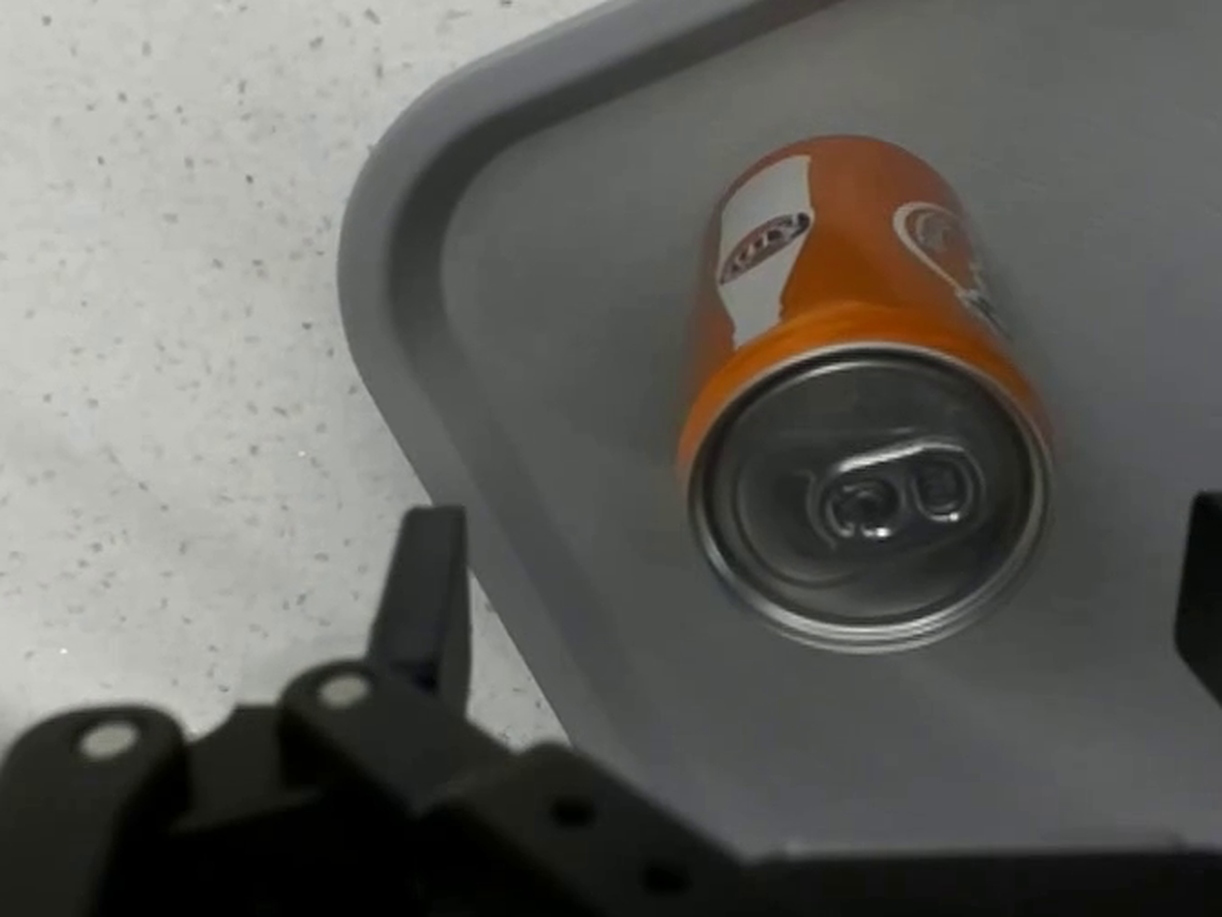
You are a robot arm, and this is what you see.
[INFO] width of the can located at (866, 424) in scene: 0.052 m
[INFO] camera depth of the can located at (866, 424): 0.193 m
